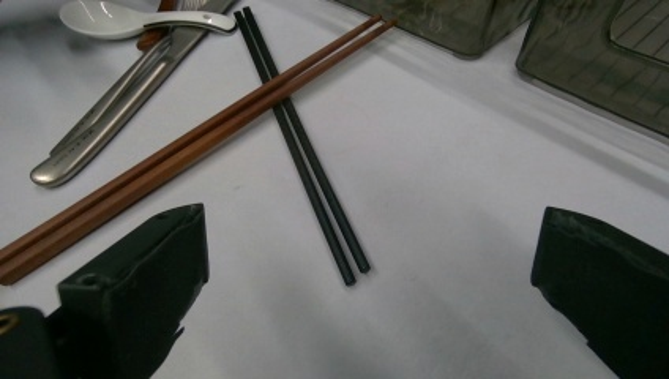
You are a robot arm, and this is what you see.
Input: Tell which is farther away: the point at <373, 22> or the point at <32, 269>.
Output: As for the point at <373, 22> and the point at <32, 269>, the farther away is the point at <373, 22>.
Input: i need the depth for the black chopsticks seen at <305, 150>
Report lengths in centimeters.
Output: From where the picture was taken, the black chopsticks seen at <305, 150> is about 17.6 cm away.
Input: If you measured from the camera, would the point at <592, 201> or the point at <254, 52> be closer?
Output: Of the point at <254, 52> and the point at <592, 201>, the one nearer the lens is the point at <592, 201>.
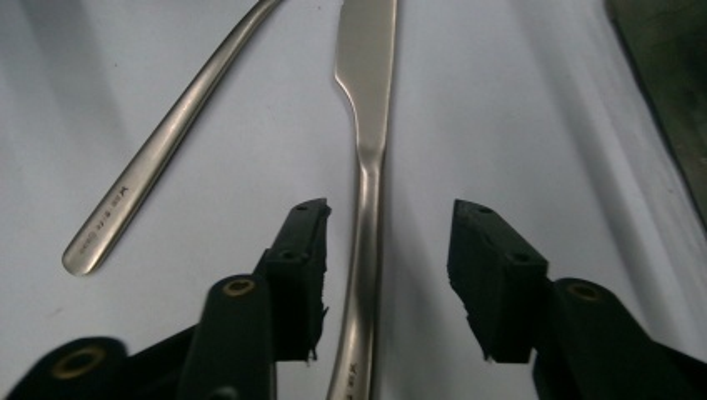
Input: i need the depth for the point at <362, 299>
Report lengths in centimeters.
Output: From where the picture was taken, the point at <362, 299> is about 13.0 cm away.
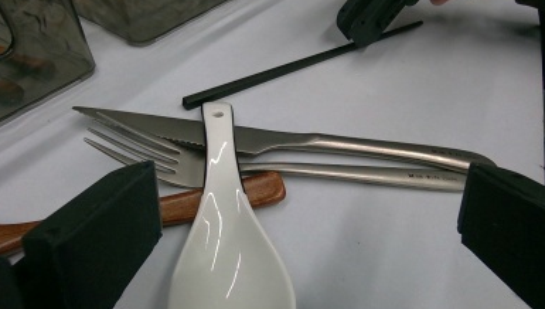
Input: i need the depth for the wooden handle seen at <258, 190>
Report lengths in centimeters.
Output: From where the picture was taken, the wooden handle seen at <258, 190> is about 14.3 cm away.
